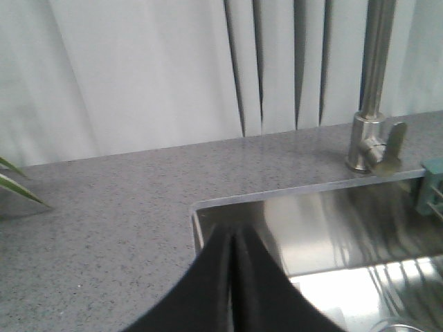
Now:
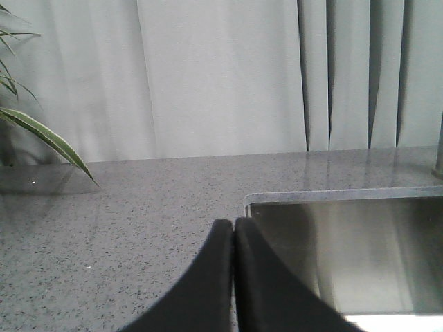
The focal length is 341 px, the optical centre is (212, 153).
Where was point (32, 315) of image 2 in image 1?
out of view
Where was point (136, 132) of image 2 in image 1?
[75, 134]
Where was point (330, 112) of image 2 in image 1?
[261, 101]
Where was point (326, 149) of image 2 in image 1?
[259, 133]
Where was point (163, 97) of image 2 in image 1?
[98, 101]
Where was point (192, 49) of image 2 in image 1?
[122, 51]
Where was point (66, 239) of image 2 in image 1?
[33, 280]
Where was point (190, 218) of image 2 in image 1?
[143, 241]
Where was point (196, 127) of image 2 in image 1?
[137, 125]
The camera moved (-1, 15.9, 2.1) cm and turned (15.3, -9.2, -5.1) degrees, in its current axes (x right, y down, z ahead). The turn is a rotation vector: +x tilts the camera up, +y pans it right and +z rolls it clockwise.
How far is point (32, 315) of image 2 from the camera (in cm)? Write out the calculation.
Match in image 1: out of view, so can't triangulate
Estimated depth ≈ 27.9 cm
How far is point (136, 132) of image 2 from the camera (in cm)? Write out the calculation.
Match in image 1: (75, 134)
Lens distortion: small
Corrected for the turn = (75, 134) rotated by (-15.3, 9.2, 5.1) degrees = (132, 215)
Shift in y = 215 − 132 = 83 px
Pixels from centre = 215 − 153 = 62 px
Depth = (focal length × move down − pixels from centre × move ahead) ÷ shift = (341 × 15.9 − 62 × 2.1) ÷ 83 = (5421.9 − 130.2) ÷ 83 = 5291.7 ÷ 83 = 63.8 cm
